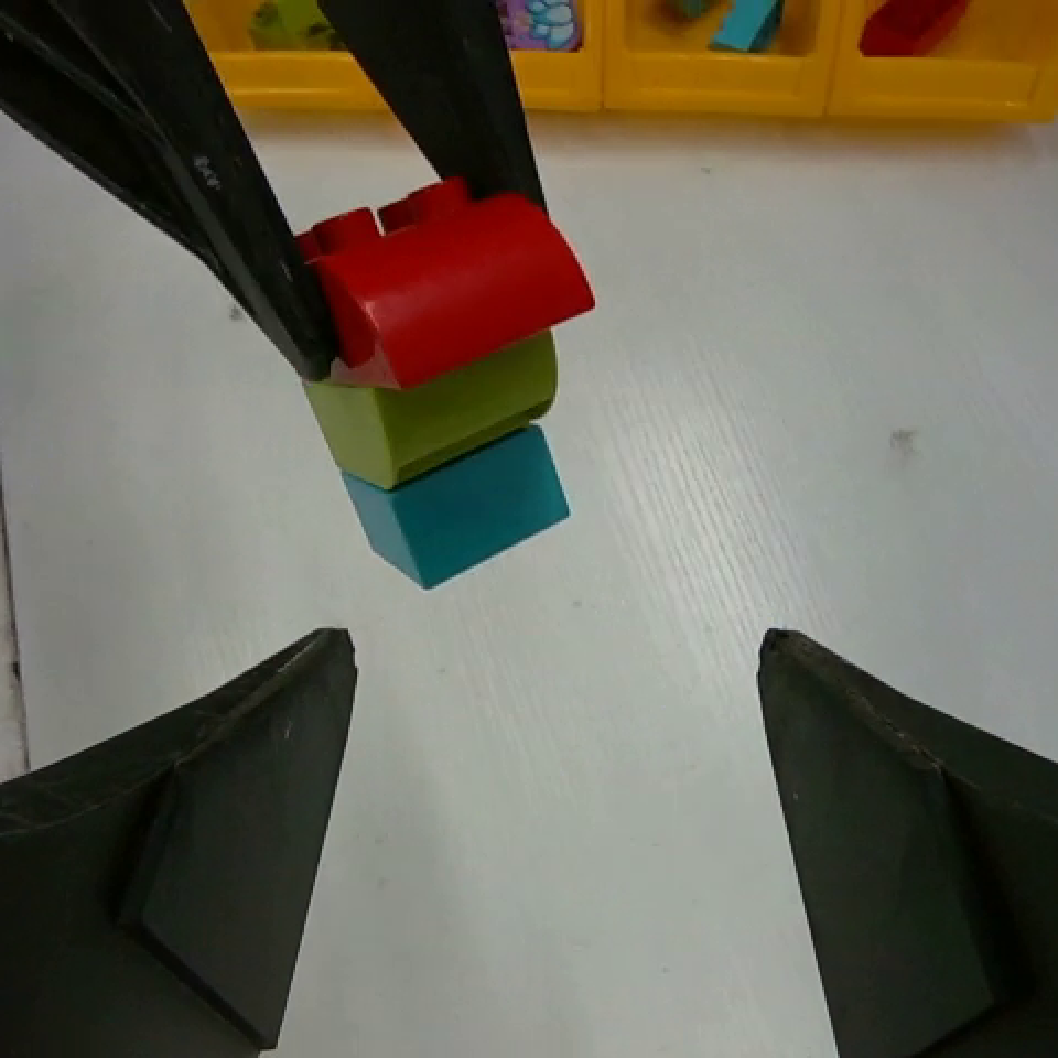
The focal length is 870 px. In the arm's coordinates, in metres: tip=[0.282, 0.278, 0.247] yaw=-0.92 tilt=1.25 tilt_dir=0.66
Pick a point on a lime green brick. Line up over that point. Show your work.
Lime green brick: at (391, 435)
Where the gripper would land: (584, 791)
Gap right in the picture ≈ -0.023 m
Gap up in the picture ≈ 0.025 m
Picture right, in the arm's axes = (cos(yaw), sin(yaw)) = (cos(-0.92), sin(-0.92)) = (0.606, -0.796)
Picture up, in the arm's axes = (-sin(yaw), cos(yaw)) = (0.796, 0.606)
Move = gap right × picture right + gap up × picture up = -0.023 × (0.606, -0.796) + 0.025 × (0.796, 0.606) = (0.006, 0.033) m
Goal = tip + move = (0.282, 0.278) + (0.006, 0.033) = (0.288, 0.311) m
Distance to move = √(0.006² + 0.033²) = 0.034 m
Lined up before moving (within 0.02 m)? 0.034 ≥ 0.02, so no
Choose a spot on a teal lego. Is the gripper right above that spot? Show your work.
Teal lego: at (435, 527)
Where the gripper would land: (584, 791)
Gap right in the picture ≈ -0.020 m
Gap up in the picture ≈ 0.019 m
Picture right, in the arm's axes = (cos(yaw), sin(yaw)) = (cos(-0.92), sin(-0.92)) = (0.606, -0.796)
Picture up, in the arm's axes = (-sin(yaw), cos(yaw)) = (0.796, 0.606)
Move = gap right × picture right + gap up × picture up = -0.020 × (0.606, -0.796) + 0.019 × (0.796, 0.606) = (0.003, 0.027) m
Goal = tip + move = (0.282, 0.278) + (0.003, 0.027) = (0.285, 0.305) m
Distance to move = √(0.003² + 0.027²) = 0.027 m
Lined up (within 0.02 m)? 0.027 ≥ 0.02, so no
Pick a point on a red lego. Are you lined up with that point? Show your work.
Red lego: at (463, 276)
Where the gripper would land: (584, 791)
Gap right in the picture ≈ -0.009 m
Gap up in the picture ≈ 0.038 m
Picture right, in the arm's axes = (cos(yaw), sin(yaw)) = (cos(-0.92), sin(-0.92)) = (0.606, -0.796)
Picture up, in the arm's axes = (-sin(yaw), cos(yaw)) = (0.796, 0.606)
Move = gap right × picture right + gap up × picture up = -0.009 × (0.606, -0.796) + 0.038 × (0.796, 0.606) = (0.025, 0.030) m
Goal = tip + move = (0.282, 0.278) + (0.025, 0.030) = (0.307, 0.308) m
Distance to move = √(0.025² + 0.030²) = 0.039 m
Lined up (within 0.02 m)? 0.039 ≥ 0.02, so no
